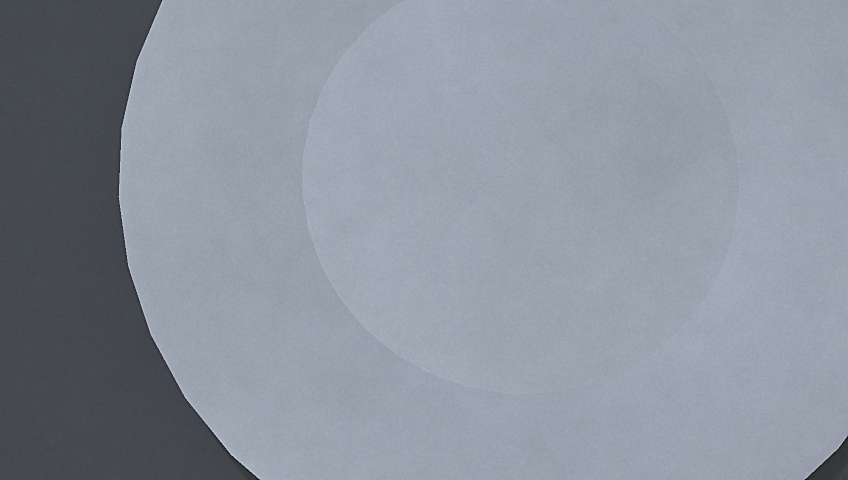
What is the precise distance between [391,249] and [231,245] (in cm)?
4.1

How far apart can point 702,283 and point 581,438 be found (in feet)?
0.168

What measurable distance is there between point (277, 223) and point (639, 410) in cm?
10.3

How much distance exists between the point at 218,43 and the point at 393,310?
0.082 meters

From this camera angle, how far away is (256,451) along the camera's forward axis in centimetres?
23.8

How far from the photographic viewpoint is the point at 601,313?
260 mm

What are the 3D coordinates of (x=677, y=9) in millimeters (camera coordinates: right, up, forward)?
(68, 62, 272)

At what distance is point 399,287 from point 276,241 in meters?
0.034

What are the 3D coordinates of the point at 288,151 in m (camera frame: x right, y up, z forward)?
(-0.036, 0.023, 0.266)

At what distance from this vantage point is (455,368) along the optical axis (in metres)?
0.257

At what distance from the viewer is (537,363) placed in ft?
0.845

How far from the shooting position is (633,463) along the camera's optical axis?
9.63 inches

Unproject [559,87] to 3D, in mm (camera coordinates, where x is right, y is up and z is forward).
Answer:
(36, 41, 270)

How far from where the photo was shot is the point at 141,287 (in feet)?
0.803

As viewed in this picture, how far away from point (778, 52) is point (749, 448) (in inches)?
4.03

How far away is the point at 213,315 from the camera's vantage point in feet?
0.815

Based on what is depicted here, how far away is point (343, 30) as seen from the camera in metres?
0.272

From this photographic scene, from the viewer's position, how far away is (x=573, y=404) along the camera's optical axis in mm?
254
